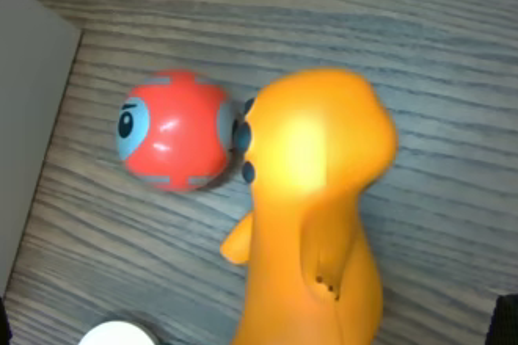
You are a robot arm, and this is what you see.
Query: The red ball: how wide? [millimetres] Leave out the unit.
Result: 51
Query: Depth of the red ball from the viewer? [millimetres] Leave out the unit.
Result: 226
